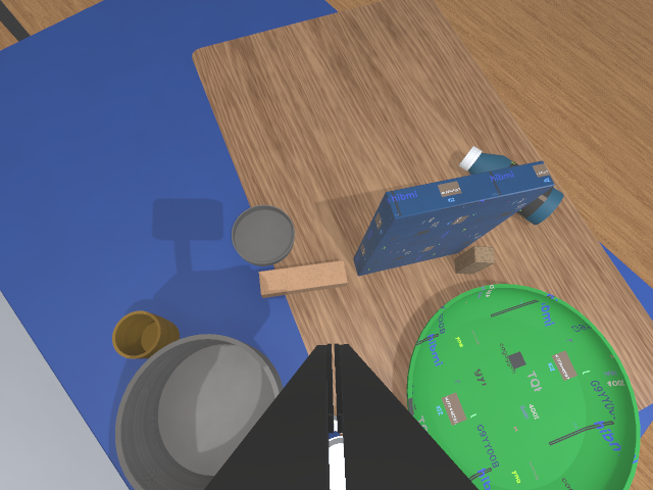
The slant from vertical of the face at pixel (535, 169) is 90 degrees.
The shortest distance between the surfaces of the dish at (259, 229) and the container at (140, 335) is 0.103 m.
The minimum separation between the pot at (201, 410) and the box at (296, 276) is 0.054 m.
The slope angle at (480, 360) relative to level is 0 degrees.
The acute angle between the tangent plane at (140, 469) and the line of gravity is 0 degrees.
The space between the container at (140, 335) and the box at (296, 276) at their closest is 0.098 m.
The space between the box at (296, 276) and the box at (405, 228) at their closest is 0.015 m.
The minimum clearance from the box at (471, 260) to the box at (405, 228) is 0.006 m.
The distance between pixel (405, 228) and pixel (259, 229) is 0.210 m.
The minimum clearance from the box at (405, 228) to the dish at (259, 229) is 0.075 m.
